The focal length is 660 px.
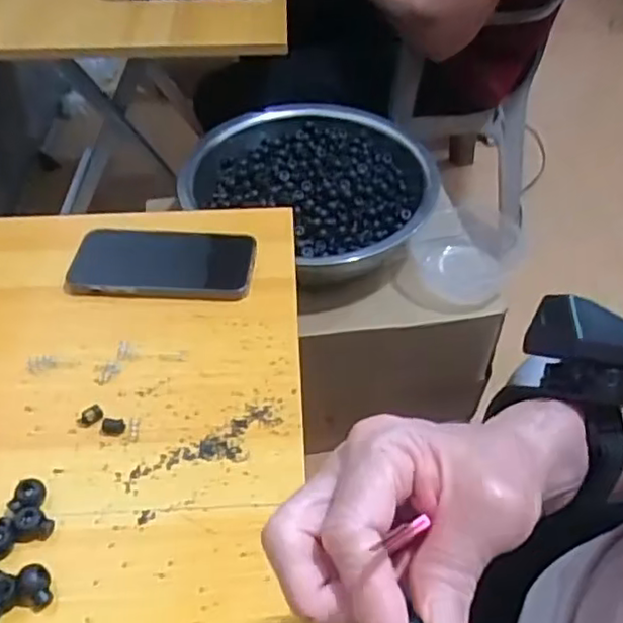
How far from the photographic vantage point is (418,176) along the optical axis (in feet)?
3.029

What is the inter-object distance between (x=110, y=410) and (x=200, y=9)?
70.6 cm

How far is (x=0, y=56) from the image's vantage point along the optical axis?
2.871ft

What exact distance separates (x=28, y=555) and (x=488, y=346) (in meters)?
0.616

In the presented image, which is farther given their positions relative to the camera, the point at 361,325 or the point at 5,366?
the point at 361,325

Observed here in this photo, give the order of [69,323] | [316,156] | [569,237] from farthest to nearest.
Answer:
[569,237] > [316,156] > [69,323]

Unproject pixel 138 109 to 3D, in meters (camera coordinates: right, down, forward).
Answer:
(-0.422, -0.490, 1.605)

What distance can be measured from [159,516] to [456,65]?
2.830 ft

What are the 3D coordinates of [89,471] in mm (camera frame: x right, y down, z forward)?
(-142, 102, 421)

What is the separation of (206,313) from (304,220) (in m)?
0.365

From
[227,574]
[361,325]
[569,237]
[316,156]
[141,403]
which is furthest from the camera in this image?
[569,237]

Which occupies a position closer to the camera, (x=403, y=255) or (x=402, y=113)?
(x=403, y=255)

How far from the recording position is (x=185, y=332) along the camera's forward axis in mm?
506

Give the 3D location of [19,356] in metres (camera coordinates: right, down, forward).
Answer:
(-0.215, 0.033, 0.487)

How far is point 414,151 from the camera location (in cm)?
94.9

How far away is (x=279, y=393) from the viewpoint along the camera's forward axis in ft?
1.513

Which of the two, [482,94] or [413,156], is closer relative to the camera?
[413,156]

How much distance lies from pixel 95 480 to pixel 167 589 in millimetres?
87

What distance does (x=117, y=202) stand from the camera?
1443 millimetres

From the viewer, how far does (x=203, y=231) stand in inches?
22.65

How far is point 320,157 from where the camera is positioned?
0.887 m

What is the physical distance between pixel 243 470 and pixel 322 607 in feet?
0.696

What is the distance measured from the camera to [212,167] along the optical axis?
3.063ft
